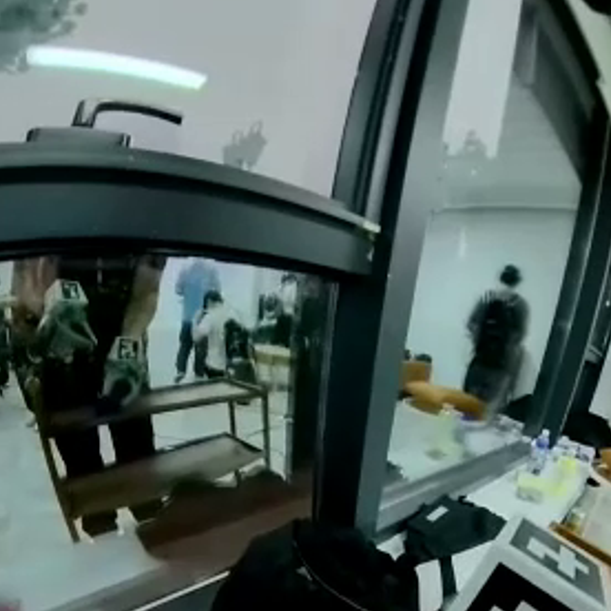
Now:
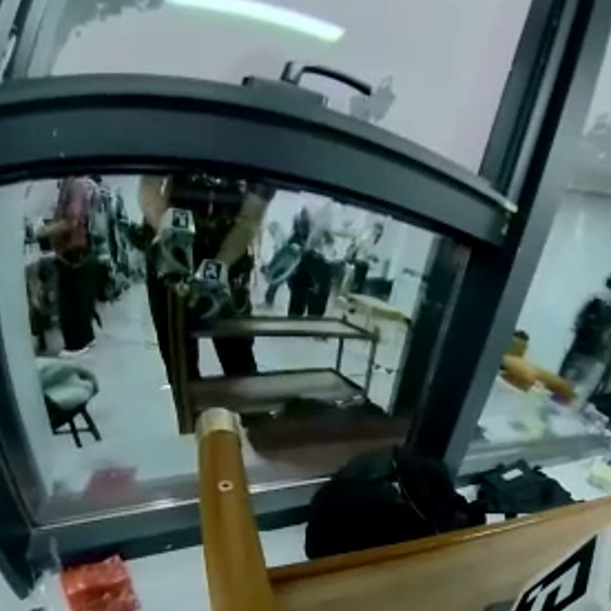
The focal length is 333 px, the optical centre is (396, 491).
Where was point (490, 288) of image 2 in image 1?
[366, 322]
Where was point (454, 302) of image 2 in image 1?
[331, 342]
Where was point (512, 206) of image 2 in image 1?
[374, 227]
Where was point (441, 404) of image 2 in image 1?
[339, 454]
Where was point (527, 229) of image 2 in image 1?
[395, 250]
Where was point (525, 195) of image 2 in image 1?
[387, 213]
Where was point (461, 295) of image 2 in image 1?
[336, 334]
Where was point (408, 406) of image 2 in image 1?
[307, 460]
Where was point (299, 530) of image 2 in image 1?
out of view
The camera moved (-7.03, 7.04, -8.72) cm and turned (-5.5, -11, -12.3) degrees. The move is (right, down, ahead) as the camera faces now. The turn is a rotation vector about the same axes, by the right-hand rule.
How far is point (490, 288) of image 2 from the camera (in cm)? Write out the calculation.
Match in image 1: (366, 322)
Lens distortion: too large to triangulate
Depth ≈ 59.0 cm
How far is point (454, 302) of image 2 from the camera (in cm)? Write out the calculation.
Match in image 1: (331, 342)
Lens distortion: too large to triangulate
Depth ≈ 66.3 cm
